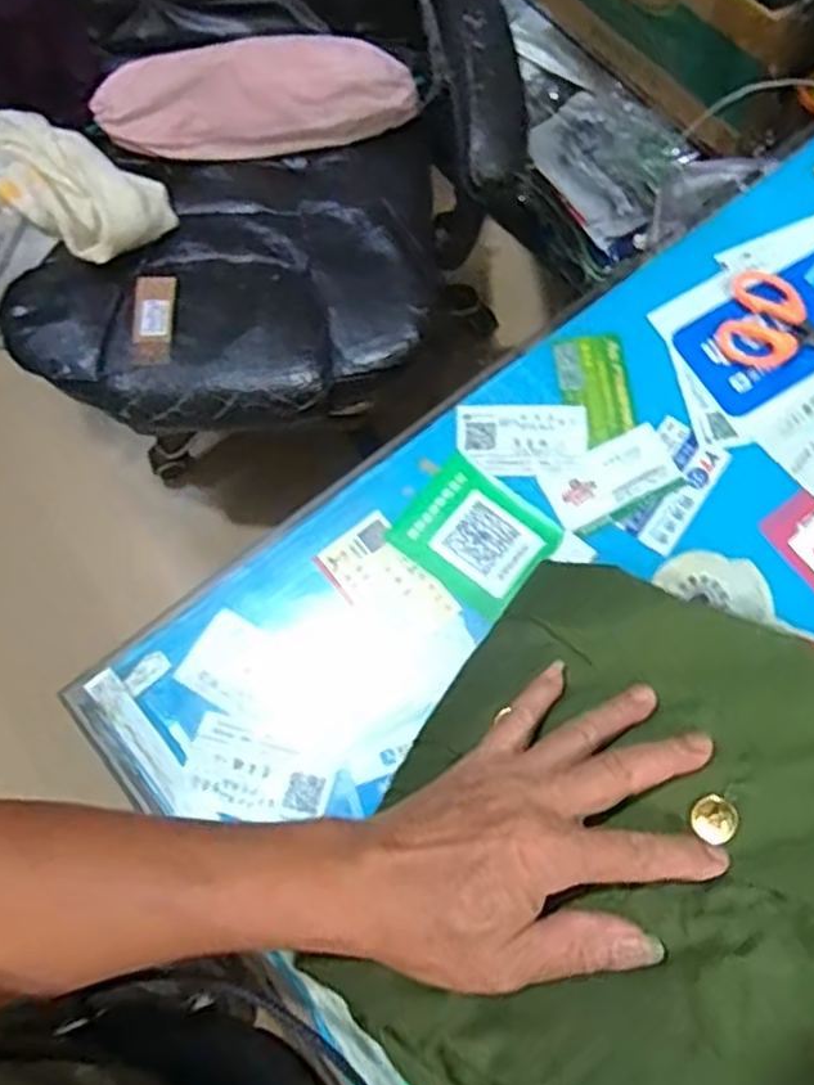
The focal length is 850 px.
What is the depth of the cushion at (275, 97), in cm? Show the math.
Endpoints: (95, 124), (411, 74)
True span ≈ 41.9 cm
Span in pixels = sqrt((411 - 95)^2 + (124 - 74)^2) = 320 px
Depth = focal length * true span / span in pixels = 850 * 41.9 / 320 = 111.3 cm
